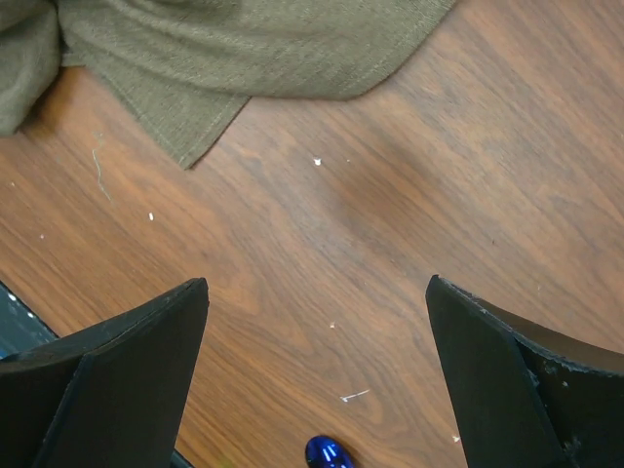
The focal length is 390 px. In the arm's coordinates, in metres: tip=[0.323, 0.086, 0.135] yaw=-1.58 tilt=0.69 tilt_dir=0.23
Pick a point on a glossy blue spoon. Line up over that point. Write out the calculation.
Glossy blue spoon: at (324, 452)
Going straight down, the gripper lands at: (352, 229)
Offset right in the image ≈ -0.019 m
Offset up in the image ≈ -0.185 m
Image right, in the arm's axes = (cos(yaw), sin(yaw)) = (cos(-1.58), sin(-1.58)) = (-0.009, -1.000)
Image up, in the arm's axes = (-sin(yaw), cos(yaw)) = (1.000, -0.009)
Move = offset right × image right + offset up × image up = -0.019 × (-0.009, -1.000) + (-0.185) × (1.000, -0.009) = (-0.185, 0.021) m
Target = tip + move = (0.323, 0.086) + (-0.185, 0.021) = (0.138, 0.107) m
Distance to move = √((-0.185)² + 0.021²) = 0.186 m
Lined up to begin with (within 0.02 m)? 0.186 ≥ 0.02, so no
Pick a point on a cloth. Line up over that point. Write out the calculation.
Cloth: at (185, 62)
Going straight down, the gripper lands at: (352, 229)
Offset right in the image ≈ -0.110 m
Offset up in the image ≈ 0.111 m
Image right, in the arm's axes = (cos(yaw), sin(yaw)) = (cos(-1.58), sin(-1.58)) = (-0.009, -1.000)
Image up, in the arm's axes = (-sin(yaw), cos(yaw)) = (1.000, -0.009)
Move = offset right × image right + offset up × image up = -0.110 × (-0.009, -1.000) + 0.111 × (1.000, -0.009) = (0.112, 0.109) m
Target = tip + move = (0.323, 0.086) + (0.112, 0.109) = (0.435, 0.195) m
Distance to move = √(0.112² + 0.109²) = 0.156 m
Lined up to begin with (within 0.02 m)? 0.156 ≥ 0.02, so no
